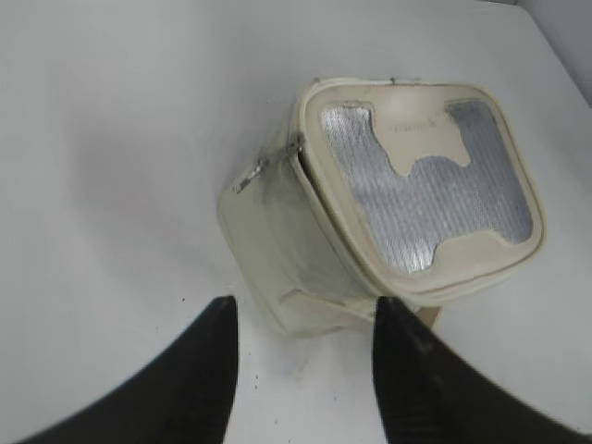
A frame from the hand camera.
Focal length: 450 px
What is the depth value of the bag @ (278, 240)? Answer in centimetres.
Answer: Roughly 29.3 cm from the viewpoint.
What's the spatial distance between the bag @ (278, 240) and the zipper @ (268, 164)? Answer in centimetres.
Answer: That's roughly 5.1 cm.
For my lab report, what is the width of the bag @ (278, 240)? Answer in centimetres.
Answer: I'd say 14.7 cm.
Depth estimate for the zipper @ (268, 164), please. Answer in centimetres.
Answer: I'd estimate 27.7 cm.
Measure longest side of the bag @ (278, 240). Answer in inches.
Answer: 9.2 in.
